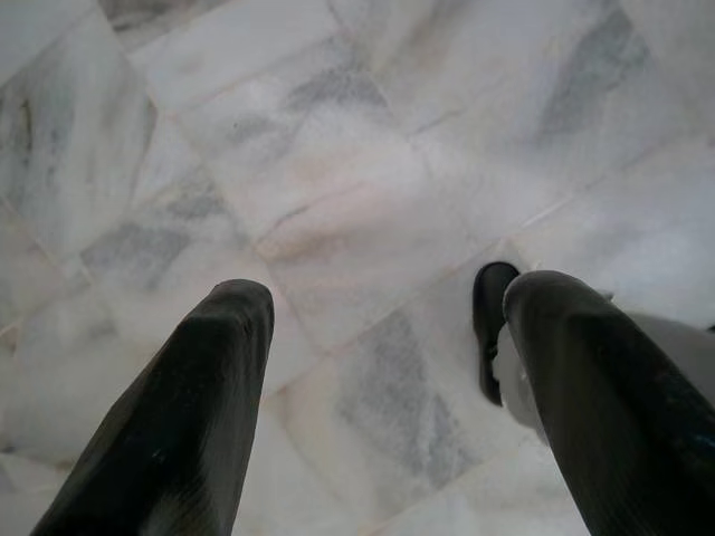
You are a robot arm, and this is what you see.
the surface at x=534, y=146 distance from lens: 634 mm
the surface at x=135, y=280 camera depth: 732 mm
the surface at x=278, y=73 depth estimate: 683 mm
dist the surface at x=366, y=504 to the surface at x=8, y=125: 860 mm
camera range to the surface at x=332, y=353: 684 mm
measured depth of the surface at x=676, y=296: 612 mm
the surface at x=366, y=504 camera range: 682 mm
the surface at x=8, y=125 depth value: 765 mm
